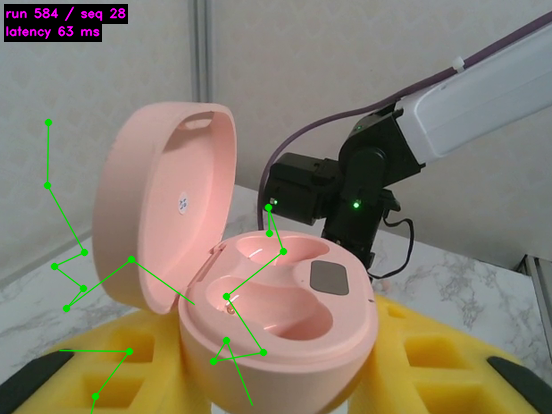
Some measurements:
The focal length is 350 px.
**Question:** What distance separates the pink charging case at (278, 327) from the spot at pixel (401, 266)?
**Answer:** My estimate is 55.7cm.

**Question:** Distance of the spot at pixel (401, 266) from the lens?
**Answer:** Depth: 58.6cm.

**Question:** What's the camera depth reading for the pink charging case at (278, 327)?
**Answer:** It's roughly 7.6cm from the lens.

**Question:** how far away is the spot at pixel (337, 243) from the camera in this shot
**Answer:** Roughly 36.9cm.

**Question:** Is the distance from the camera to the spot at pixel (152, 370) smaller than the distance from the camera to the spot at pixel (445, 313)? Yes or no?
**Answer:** Yes

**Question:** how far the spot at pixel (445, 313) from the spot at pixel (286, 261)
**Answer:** It comes to 49.5cm.

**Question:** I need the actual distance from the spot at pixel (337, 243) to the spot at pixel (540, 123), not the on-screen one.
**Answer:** It comes to 44.2cm.

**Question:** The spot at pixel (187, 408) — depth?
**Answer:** Its depth is about 6.8cm.

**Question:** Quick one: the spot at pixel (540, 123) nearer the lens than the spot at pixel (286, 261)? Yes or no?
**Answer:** No

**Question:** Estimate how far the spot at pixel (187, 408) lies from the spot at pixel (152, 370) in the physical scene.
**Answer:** Roughly 1.3cm.

